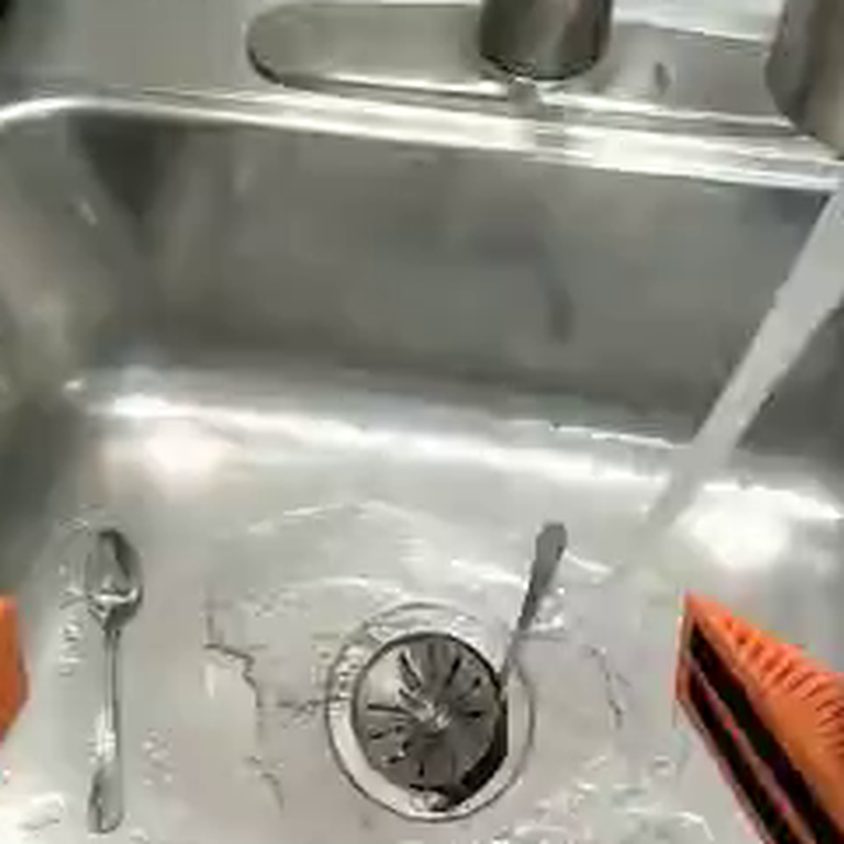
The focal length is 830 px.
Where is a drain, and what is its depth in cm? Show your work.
Location: (425, 723)
Edges: (330, 719), (527, 719)
Size in the image = 527 - 330 = 197 px
Actual size ~ 10.8 cm
Distance = focal length * actual size / size in the image = 830 * 10.8 / 197 = 45.5 cm
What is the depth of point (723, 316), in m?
0.407
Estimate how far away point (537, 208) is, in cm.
37.8
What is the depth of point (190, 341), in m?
0.490
